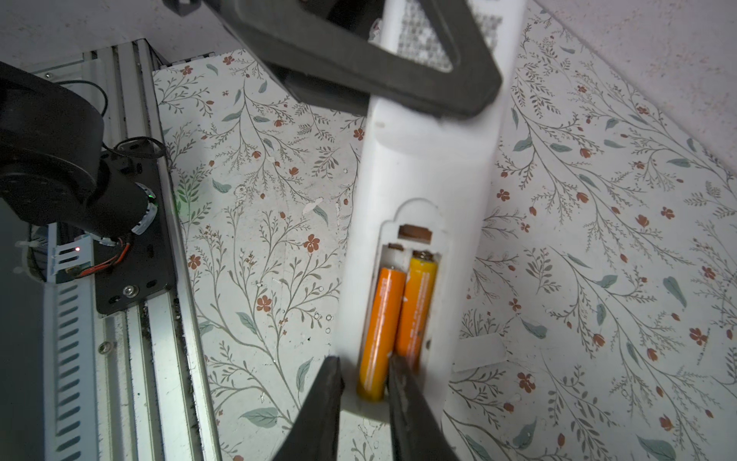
Prompt: What are the coordinates, in centimeters, of the batteries in a camera-centered frame with axes x right, y down, z forward?
Response: [0.5, 3.5, 9.2]

Prompt: position of the remote control wrt camera, x right, y down, z forward, units centimeters?
Response: [2.0, -1.8, 8.9]

Prompt: How is the brown contact positioned relative to the camera? Give its x, y, z in centimeters, where the axes are x right, y down, z forward.
Response: [1.8, 0.3, 9.4]

